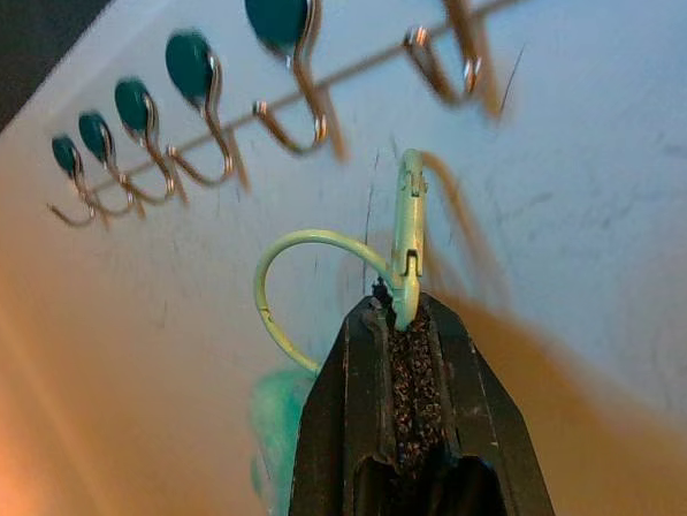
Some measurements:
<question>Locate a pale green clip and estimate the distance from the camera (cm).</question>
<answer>column 409, row 236, 9.0 cm</answer>
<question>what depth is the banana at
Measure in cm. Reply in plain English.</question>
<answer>There isn't a banana in this view.</answer>
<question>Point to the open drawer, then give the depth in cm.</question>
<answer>I can't tell, because I don't see any open drawer.</answer>
